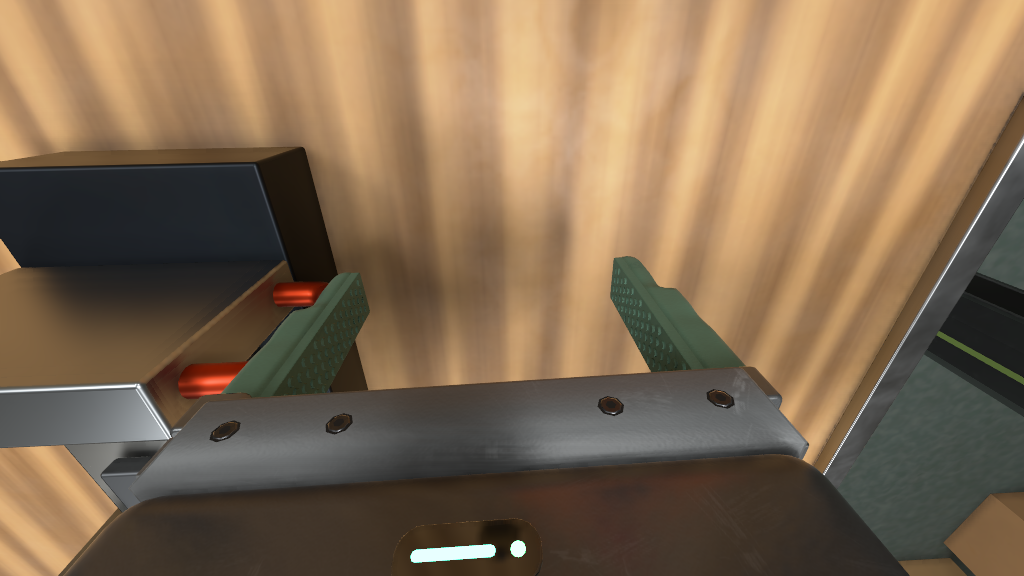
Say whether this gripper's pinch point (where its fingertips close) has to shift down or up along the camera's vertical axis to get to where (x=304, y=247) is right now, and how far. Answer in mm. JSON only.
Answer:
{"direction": "up", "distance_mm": 21}

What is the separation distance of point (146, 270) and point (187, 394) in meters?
0.10

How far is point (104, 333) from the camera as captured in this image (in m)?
0.13

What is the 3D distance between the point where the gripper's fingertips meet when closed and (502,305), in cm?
10.3

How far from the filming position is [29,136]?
0.20 metres

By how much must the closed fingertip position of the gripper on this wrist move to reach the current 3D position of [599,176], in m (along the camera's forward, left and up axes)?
(0.062, -0.062, 0.066)

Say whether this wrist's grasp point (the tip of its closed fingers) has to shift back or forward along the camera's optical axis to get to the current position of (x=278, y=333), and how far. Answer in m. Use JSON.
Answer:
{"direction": "back", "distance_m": 0.045}

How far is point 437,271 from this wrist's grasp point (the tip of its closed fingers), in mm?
96

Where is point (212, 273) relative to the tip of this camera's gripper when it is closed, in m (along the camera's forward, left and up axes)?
(0.010, 0.129, 0.005)

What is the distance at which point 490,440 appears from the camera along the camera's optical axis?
0.06m

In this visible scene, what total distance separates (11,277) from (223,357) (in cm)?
12.9

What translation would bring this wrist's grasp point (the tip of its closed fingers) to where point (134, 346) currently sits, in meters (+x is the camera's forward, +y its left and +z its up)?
(-0.038, 0.116, -0.021)

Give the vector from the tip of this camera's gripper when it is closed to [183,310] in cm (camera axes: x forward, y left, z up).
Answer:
(-1.9, 11.7, -1.0)

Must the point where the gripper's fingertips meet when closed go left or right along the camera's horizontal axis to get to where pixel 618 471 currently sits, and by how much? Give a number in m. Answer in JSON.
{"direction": "right", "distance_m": 0.026}

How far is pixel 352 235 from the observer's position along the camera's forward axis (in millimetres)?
236

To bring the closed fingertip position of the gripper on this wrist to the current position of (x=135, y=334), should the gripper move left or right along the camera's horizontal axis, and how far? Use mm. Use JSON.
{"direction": "left", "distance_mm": 122}

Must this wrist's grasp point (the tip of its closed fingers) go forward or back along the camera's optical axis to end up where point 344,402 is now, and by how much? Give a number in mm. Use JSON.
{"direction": "back", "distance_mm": 90}

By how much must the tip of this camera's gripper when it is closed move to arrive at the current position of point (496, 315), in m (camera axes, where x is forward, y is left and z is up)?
(0.105, 0.001, -0.021)

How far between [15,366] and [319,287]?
91 mm

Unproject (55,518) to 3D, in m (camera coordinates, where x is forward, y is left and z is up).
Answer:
(0.355, 0.432, -0.218)
